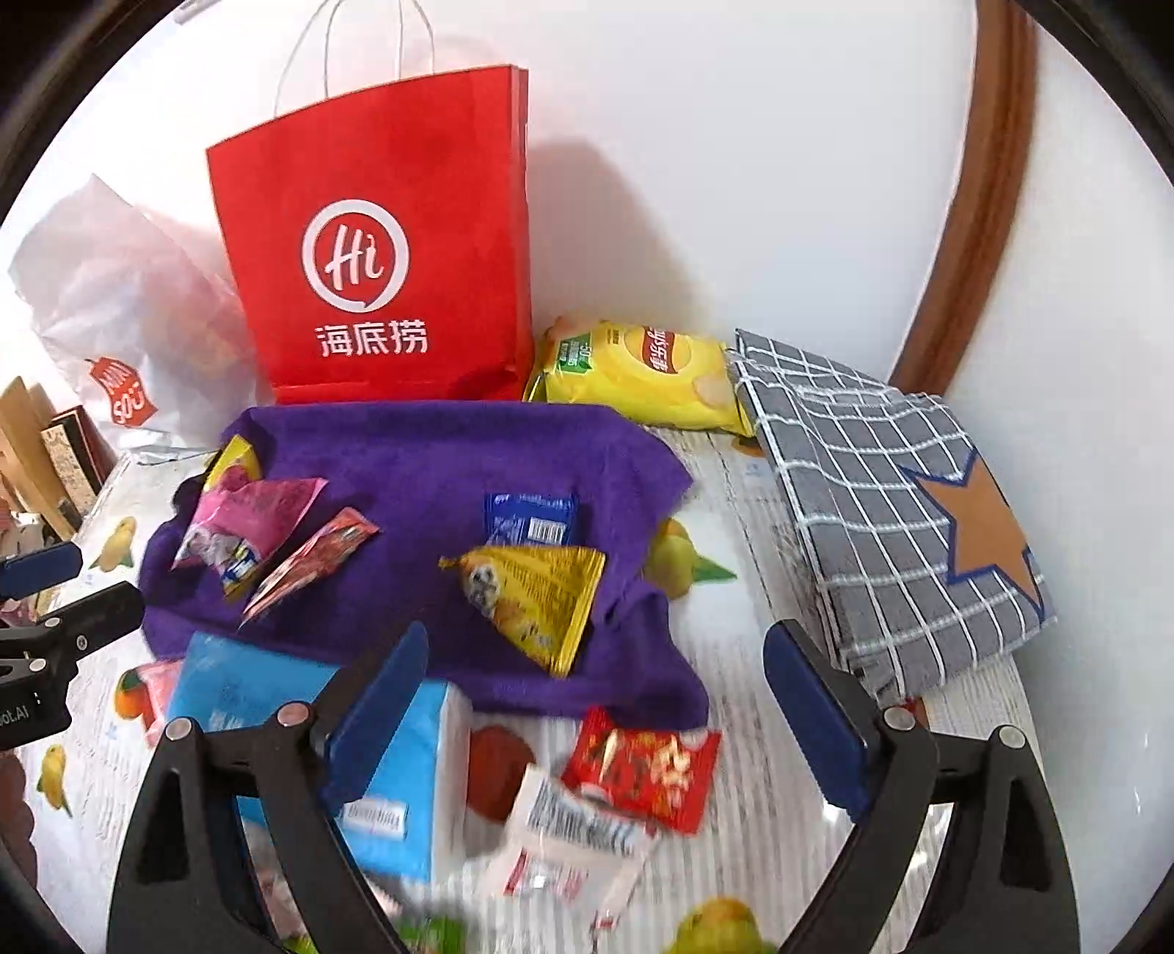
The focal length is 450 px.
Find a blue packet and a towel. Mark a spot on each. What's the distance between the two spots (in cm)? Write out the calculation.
Blue packet: pixel (515, 518), depth: about 27.2 cm
Towel: pixel (417, 468), depth: about 31.6 cm
Offset across the image: about 9.0 cm
Depth offset = 31.6 - 27.2 = 4.4 cm
Straight-line distance = sqrt(offset across the image^2 + depth offset^2) = sqrt(9.0^2 + 4.4^2) = 10.0 cm
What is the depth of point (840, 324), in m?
0.428
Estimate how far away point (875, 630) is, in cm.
22.0
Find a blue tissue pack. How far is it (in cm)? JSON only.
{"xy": [405, 829], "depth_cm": 12.4}
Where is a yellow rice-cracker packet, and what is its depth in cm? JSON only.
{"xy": [536, 594], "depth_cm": 21.4}
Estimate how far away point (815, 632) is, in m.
0.251
